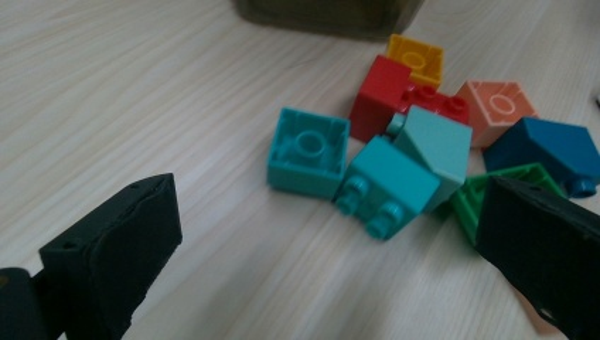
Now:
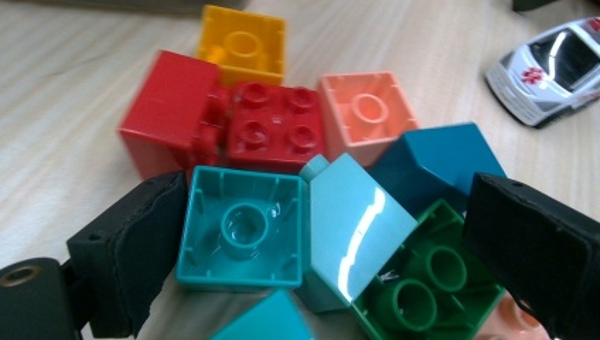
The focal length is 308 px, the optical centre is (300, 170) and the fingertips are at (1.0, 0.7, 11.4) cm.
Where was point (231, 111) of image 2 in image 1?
[410, 98]
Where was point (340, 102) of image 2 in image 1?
[481, 98]
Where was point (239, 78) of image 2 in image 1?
[413, 80]
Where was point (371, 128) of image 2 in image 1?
[503, 116]
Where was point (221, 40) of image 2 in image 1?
[400, 56]
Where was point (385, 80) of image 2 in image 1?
[513, 87]
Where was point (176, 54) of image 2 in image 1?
[387, 59]
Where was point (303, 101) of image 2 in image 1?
[458, 105]
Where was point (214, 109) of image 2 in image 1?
[404, 94]
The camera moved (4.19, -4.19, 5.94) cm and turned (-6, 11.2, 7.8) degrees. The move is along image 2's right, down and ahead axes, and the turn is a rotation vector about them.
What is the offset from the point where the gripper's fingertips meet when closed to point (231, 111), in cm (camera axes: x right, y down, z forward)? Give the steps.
Match in image 1: (410, 98)
Lens distortion: small
Corrected for the turn = (410, 98) rotated by (6, -11.2, -7.8) degrees = (336, 57)
Shift in x = 336 − 231 = 105 px
Pixels from centre = 336 − 300 = 36 px
Depth = (focal length × move right − pixels from centre × move ahead) ÷ shift = (308 × 4.19 − 36 × 5.94) ÷ 105 = (1290.52 − 213.84) ÷ 105 = 1076.68 ÷ 105 = 10.3 cm
Right of the camera = (x − centre x) × depth ÷ focal length = (231 − 300) × 10.3 ÷ 308 = -2.3 cm
Down from the camera = (y − centre y) × depth ÷ focal length = (111 − 170) × 10.3 ÷ 308 = -2.0 cm
Offset = (right, down, depth) − fingertips = (-2.3, -2.0, 10.3) − (1.0, 0.7, 11.4) = (-3.3, -2.7, -1.1) cm
Between the fingers? no
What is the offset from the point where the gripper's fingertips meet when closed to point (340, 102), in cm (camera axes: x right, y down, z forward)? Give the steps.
Match in image 1: (481, 98)
Lens distortion: small
Corrected for the turn = (481, 98) rotated by (6, -11.2, -7.8) degrees = (399, 52)
Shift in x = 399 − 340 = 59 px
Pixels from centre = 399 − 300 = 99 px
Depth = (focal length × move right − pixels from centre × move ahead) ÷ shift = (308 × 4.19 − 99 × 5.94) ÷ 59 = (1290.52 − 588.06) ÷ 59 = 702.46 ÷ 59 = 11.9 cm
Right of the camera = (x − centre x) × depth ÷ focal length = (340 − 300) × 11.9 ÷ 308 = 1.5 cm
Down from the camera = (y − centre y) × depth ÷ focal length = (102 − 170) × 11.9 ÷ 308 = -2.6 cm
Offset = (right, down, depth) − fingertips = (1.5, -2.6, 11.9) − (1.0, 0.7, 11.4) = (0.5, -3.3, 0.5) cm
Between the fingers? no
